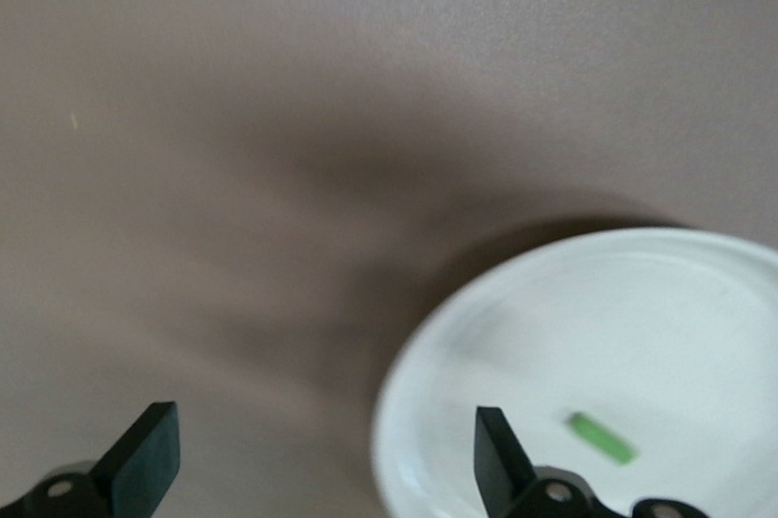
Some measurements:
Right now, the beige plate at pixel (674, 309) is 14 cm from the gripper tips.
